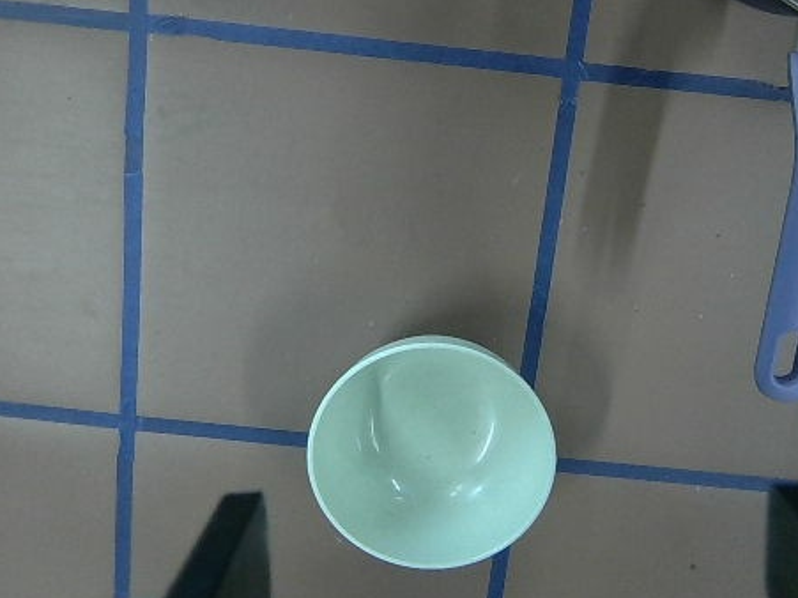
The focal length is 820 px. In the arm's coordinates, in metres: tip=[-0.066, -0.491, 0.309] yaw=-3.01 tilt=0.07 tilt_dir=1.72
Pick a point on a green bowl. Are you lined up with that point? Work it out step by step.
Green bowl: at (430, 448)
Where the gripper would land: (475, 222)
Offset right in the picture ≈ -0.029 m
Offset up in the picture ≈ -0.137 m
Picture right, in the arm's axes = (cos(yaw), sin(yaw)) = (cos(-3.01), sin(-3.01)) = (-0.991, -0.131)
Picture up, in the arm's axes = (-sin(yaw), cos(yaw)) = (0.131, -0.991)
Move = offset right × picture right + offset up × picture up = -0.029 × (-0.991, -0.131) + (-0.137) × (0.131, -0.991) = (0.011, 0.140) m
Goal = tip + move = (-0.066, -0.491) + (0.011, 0.140) = (-0.055, -0.351) m
Distance to move = √(0.011² + 0.140²) = 0.140 m
Lined up (within 0.02 m)? 0.140 ≥ 0.02, so no
